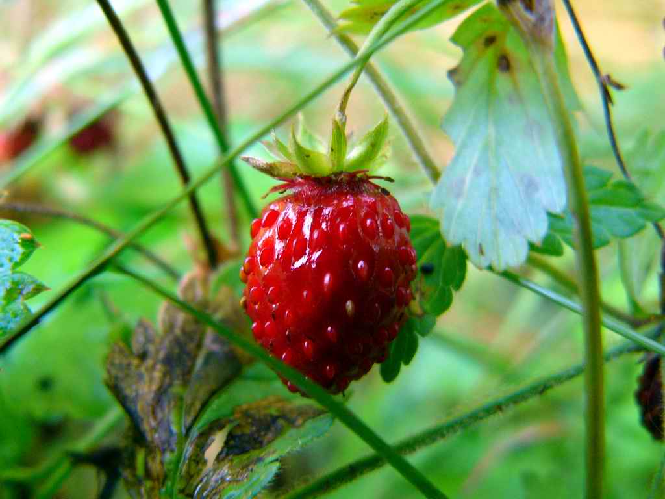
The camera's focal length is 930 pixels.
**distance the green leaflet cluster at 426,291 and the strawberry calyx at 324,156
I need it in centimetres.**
1.2 centimetres

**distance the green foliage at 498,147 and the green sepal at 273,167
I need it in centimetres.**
1.5 centimetres

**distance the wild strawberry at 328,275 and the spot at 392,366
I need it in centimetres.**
0.9 centimetres

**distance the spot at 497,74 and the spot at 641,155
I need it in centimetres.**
1.5 centimetres

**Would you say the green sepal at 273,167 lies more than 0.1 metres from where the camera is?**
no

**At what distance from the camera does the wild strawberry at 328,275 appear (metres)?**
0.056 metres

